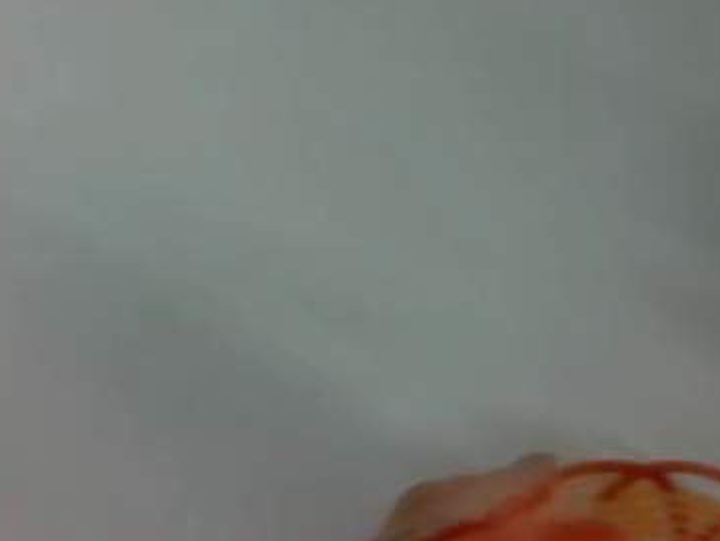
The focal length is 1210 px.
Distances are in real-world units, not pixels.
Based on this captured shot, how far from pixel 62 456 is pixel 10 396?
25 mm

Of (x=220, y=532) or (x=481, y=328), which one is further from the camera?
(x=481, y=328)

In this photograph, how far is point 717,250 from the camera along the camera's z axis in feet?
1.43

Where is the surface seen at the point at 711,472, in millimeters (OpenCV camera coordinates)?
(100, 58, 364)

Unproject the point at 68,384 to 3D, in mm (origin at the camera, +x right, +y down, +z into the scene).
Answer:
(-86, 34, 356)

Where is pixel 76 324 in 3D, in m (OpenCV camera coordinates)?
(-0.087, 0.017, 0.370)

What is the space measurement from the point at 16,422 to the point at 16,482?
1.9 centimetres

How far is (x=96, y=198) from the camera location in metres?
0.40

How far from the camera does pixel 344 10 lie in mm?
487

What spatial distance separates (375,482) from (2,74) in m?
0.20

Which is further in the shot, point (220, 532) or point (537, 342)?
point (537, 342)

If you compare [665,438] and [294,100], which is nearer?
[665,438]

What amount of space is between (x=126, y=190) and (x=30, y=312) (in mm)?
59

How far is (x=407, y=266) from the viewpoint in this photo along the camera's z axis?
407 millimetres

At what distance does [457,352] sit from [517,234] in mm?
58

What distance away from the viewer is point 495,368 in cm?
38.7

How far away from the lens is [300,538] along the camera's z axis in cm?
33.9

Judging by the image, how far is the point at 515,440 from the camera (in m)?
0.37

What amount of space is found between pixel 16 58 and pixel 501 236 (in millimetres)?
187

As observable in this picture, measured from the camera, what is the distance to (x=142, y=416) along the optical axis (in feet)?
1.16

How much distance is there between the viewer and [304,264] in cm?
40.0
